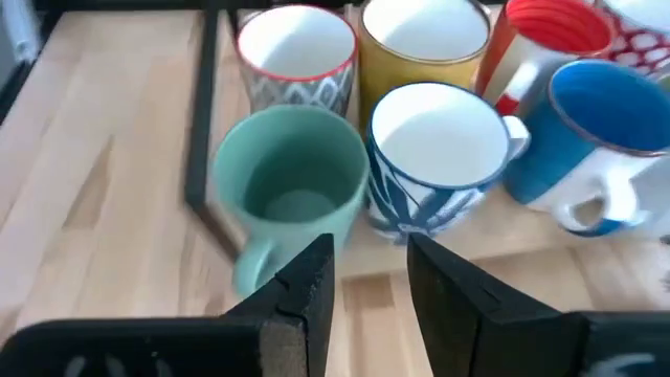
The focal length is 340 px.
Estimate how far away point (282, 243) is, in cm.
17.9
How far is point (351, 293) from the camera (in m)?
0.296
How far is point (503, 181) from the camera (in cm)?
30.8
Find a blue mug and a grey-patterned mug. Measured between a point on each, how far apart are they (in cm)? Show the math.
Blue mug: at (597, 119), depth ~ 26.2 cm
Grey-patterned mug: at (296, 40), depth ~ 26.2 cm
Difference across the image ~ 24.0 cm
Depth difference = 26.2 - 26.2 = 0.0 cm
Straight-line distance = sqrt(difference across the image**2 + depth difference**2) = sqrt(24.0**2 + 0.0**2) = 24.0 cm
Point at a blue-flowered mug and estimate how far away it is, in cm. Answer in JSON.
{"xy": [438, 176], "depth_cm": 18.9}
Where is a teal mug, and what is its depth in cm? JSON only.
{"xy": [291, 167], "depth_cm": 25.1}
